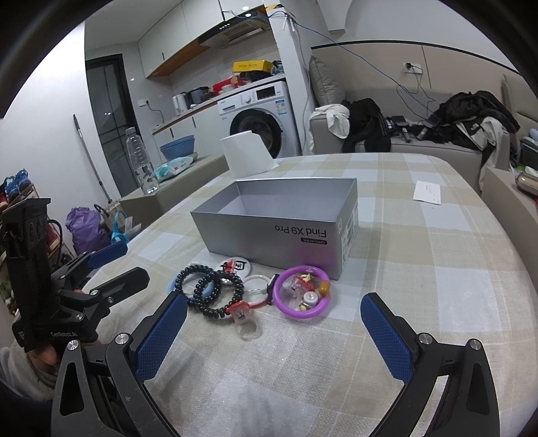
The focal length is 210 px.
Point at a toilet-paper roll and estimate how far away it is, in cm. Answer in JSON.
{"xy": [247, 155], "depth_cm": 52.9}
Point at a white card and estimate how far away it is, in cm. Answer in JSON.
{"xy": [426, 192], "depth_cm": 28.0}
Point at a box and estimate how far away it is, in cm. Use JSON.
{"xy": [282, 223], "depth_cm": 18.2}
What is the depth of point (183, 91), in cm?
201.3
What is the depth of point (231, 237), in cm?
23.0
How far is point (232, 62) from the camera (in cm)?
162.5
